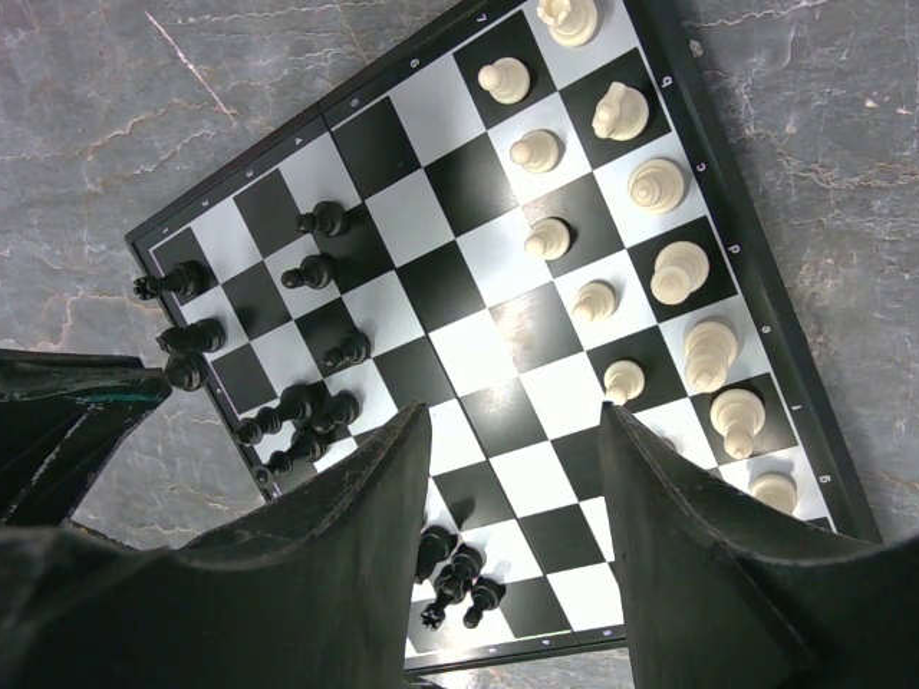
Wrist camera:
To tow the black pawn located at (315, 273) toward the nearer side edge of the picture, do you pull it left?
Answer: yes
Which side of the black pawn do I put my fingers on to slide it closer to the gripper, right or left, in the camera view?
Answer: left
